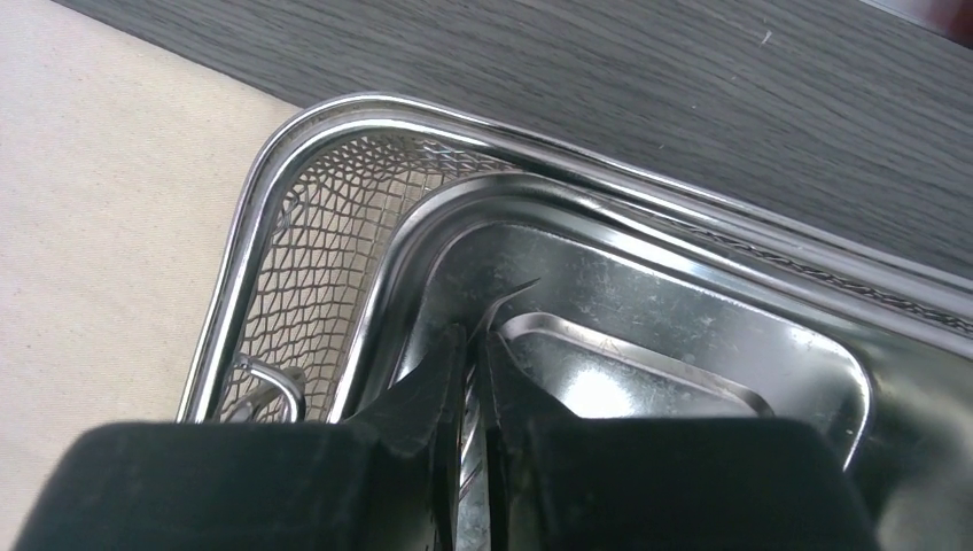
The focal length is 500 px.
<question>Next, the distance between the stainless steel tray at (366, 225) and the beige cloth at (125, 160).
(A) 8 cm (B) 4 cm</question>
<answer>(A)</answer>
